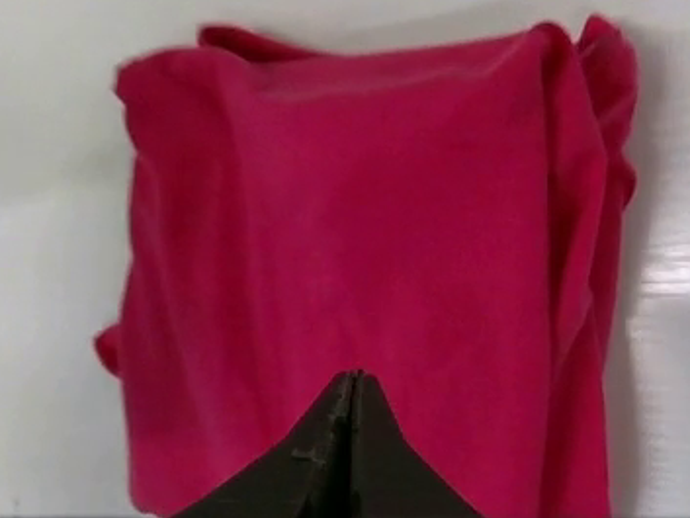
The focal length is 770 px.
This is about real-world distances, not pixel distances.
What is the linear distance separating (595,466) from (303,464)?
15.7 centimetres

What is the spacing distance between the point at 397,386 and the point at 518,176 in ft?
0.246

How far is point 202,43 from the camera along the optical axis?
12.52 inches

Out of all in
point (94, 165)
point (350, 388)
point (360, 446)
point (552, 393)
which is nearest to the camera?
point (360, 446)

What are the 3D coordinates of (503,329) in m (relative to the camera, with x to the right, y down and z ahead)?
(0.047, 0.021, 0.225)

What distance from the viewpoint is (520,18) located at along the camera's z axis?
26.2cm

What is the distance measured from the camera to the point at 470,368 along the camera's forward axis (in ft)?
0.754

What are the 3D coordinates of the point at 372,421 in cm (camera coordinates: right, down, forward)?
(0.4, 2.5, 11.7)

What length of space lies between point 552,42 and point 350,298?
9.9cm

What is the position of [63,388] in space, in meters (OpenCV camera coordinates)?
(-0.146, 0.068, 0.404)

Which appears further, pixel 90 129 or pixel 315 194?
pixel 90 129

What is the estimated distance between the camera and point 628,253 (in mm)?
242

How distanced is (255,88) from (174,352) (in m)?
0.109

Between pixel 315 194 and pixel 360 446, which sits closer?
pixel 360 446

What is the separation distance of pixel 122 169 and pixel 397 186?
186 millimetres

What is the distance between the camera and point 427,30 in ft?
0.924

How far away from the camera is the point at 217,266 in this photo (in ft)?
0.957

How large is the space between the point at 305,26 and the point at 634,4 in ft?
0.424

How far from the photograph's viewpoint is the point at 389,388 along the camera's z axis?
0.242 meters

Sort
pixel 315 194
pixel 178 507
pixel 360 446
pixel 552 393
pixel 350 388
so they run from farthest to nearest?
pixel 178 507 → pixel 315 194 → pixel 552 393 → pixel 350 388 → pixel 360 446

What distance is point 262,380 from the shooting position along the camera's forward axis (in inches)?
11.03

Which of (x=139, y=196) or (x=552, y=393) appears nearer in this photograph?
(x=552, y=393)

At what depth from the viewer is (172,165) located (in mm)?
301
